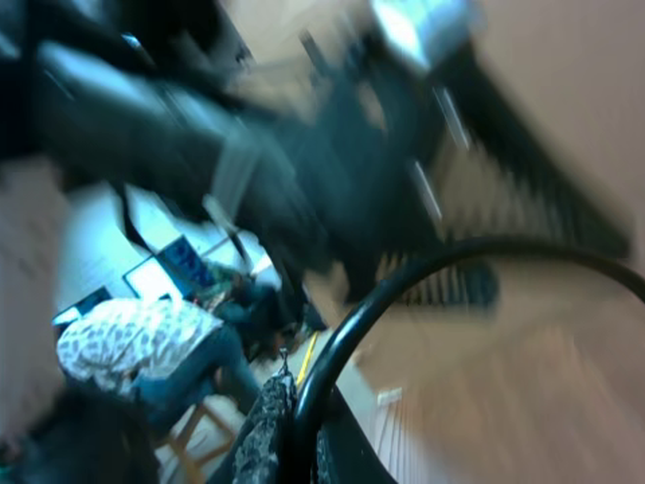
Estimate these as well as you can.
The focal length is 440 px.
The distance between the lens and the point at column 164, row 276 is 2699 mm.
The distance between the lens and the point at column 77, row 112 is 155 mm.
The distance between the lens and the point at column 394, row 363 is 869 mm.
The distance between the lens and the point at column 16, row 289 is 226 mm.
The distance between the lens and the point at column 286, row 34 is 675 mm.
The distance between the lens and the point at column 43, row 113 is 160 mm.
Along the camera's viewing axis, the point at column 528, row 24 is 661 mm out.
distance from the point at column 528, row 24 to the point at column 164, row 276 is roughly 2477 mm
